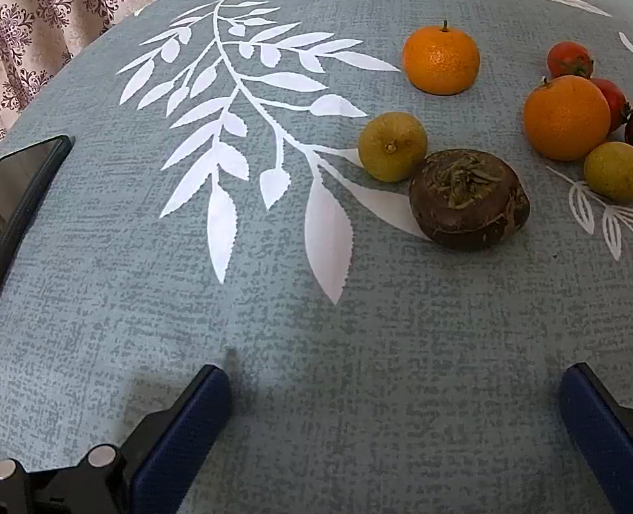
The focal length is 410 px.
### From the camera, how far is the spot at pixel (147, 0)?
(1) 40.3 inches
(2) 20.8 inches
(2)

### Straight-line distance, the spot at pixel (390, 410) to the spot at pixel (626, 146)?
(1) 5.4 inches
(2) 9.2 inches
(1)

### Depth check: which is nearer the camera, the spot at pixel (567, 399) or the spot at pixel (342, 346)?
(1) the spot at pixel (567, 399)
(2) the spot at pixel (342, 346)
(1)

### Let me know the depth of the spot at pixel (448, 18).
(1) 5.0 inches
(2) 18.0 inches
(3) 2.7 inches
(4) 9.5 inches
(4)

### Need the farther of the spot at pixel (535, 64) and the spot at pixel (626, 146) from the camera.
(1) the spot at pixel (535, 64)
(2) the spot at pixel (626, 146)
(1)

